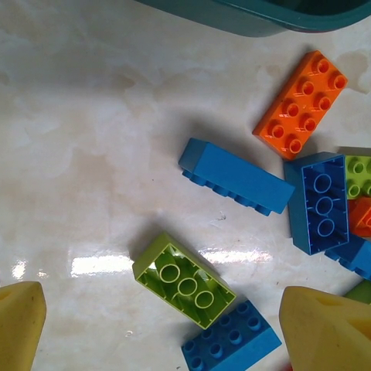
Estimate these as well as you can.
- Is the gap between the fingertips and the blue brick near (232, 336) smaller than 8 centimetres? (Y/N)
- N.
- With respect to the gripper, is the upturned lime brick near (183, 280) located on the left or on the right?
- Right.
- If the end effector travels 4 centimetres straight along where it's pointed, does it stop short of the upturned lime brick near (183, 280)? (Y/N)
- Y.
